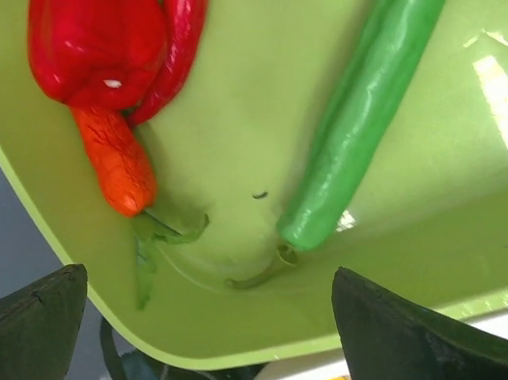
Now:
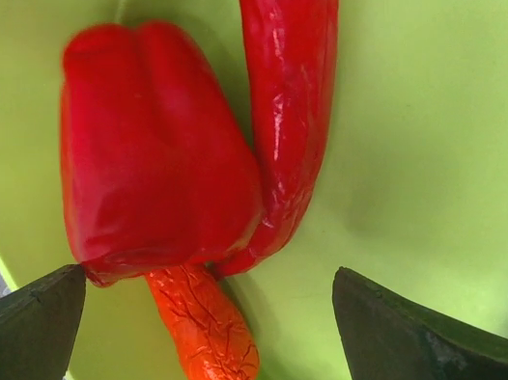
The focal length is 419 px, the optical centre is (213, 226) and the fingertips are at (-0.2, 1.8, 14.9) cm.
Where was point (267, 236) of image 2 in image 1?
[167, 82]
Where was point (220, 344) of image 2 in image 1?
[131, 162]
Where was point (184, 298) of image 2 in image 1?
[105, 130]
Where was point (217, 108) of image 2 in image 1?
out of view
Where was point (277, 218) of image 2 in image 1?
[174, 64]
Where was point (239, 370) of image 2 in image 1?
[144, 181]
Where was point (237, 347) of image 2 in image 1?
[143, 166]
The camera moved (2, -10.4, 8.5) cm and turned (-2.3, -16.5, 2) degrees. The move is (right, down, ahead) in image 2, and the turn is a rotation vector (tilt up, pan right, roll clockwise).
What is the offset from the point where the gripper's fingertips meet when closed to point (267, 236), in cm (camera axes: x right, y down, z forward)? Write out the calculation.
Same point in image 1: (167, 82)
Lens distortion: small
Without the rotation = (167, 82) rotated by (2.3, 16.5, -2) degrees = (283, 61)
Disparity in y = 61 - 236 = -175 px
Pixels from centre = 61 - 226 = -165 px
Depth = (focal length × move down - pixels from centre × move ahead) / disparity = (419 × (-10.4) - (-165) × 8.5) / (-175) = (-4357.6 - (-1402.5)) / (-175) = -2955.1 / (-175) = 16.9 cm
Right of the camera = (x - centre x) × depth / focal length = (267 - 213) × 16.9 / 419 = 2.2 cm
Down from the camera = (y - centre y) × depth / focal length = (236 - 226) × 16.9 / 419 = 0.4 cm
Offset = (right, down, depth) - fingertips = (2.2, 0.4, 16.9) - (-0.2, 1.8, 14.9) = (2.4, -1.4, 2.0) cm
Would the fingertips close on that exact spot? no
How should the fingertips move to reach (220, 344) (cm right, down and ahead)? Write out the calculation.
Same point in image 1: (131, 162)
Lens distortion: small
Without the rotation = (131, 162) rotated by (2.3, 16.5, -2) degrees = (250, 146)
Disparity in y = 146 - 344 = -198 px
Pixels from centre = 146 - 226 = -80 px
Depth = (focal length × move down - pixels from centre × move ahead) / disparity = (419 × (-10.4) - (-80) × 8.5) / (-198) = (-4357.6 - (-680)) / (-198) = -3677.6 / (-198) = 18.6 cm
Right of the camera = (x - centre x) × depth / focal length = (220 - 213) × 18.6 / 419 = 0.3 cm
Down from the camera = (y - centre y) × depth / focal length = (344 - 226) × 18.6 / 419 = 5.2 cm
Offset = (right, down, depth) - fingertips = (0.3, 5.2, 18.6) - (-0.2, 1.8, 14.9) = (0.5, 3.4, 3.7) cm
Would the fingertips close on that exact spot? no
